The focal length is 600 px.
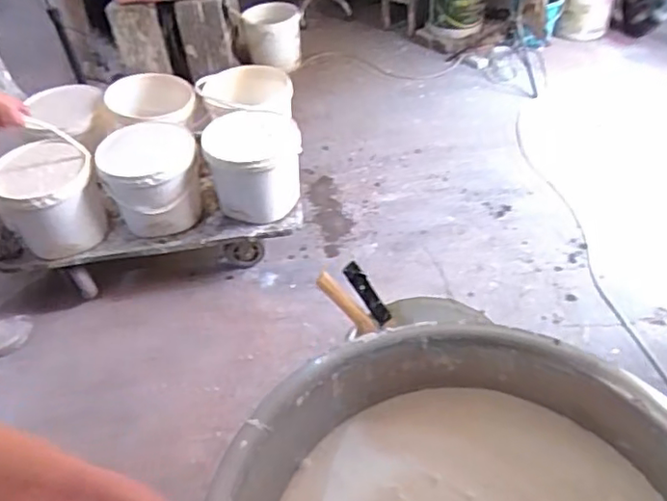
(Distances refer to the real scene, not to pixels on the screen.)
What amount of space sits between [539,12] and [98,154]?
77.24 inches

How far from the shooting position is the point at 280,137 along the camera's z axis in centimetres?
166.6

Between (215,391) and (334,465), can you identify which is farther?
(215,391)

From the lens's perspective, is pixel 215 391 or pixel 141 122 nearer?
pixel 215 391

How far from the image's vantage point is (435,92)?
2.608 metres

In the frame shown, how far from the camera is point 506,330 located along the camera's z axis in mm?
708

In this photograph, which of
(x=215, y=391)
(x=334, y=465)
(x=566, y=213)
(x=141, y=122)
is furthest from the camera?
(x=566, y=213)

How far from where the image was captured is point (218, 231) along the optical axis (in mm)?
1767

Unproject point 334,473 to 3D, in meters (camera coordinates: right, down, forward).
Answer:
(0.002, 0.249, 0.675)

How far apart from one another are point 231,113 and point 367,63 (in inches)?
48.30

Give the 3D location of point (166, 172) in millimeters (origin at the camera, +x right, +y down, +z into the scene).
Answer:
(-449, -208, 1623)

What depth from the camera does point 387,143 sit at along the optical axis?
2323 mm

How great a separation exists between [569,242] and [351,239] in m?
0.691

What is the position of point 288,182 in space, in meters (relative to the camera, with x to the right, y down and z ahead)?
(-0.128, -0.194, 1.724)

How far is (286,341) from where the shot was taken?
170.3cm

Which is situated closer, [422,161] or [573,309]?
[573,309]

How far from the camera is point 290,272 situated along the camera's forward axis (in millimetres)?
1906

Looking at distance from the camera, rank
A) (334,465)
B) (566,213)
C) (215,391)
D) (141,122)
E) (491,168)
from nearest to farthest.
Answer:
(334,465)
(215,391)
(141,122)
(566,213)
(491,168)

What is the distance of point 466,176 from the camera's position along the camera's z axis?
219.9 centimetres

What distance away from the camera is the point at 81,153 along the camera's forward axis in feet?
5.578

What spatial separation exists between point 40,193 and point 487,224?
1.333 metres

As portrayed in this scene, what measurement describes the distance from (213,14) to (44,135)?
111.2 cm

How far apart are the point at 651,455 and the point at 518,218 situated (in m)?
1.428
